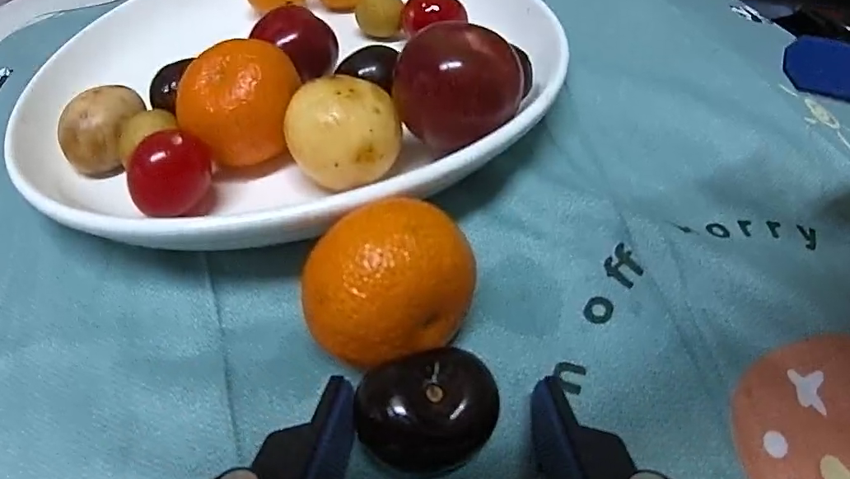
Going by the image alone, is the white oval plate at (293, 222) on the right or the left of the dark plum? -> left
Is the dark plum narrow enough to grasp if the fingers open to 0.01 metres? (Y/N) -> N
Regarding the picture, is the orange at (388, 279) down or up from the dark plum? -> up
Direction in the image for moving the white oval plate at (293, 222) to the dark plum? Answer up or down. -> down
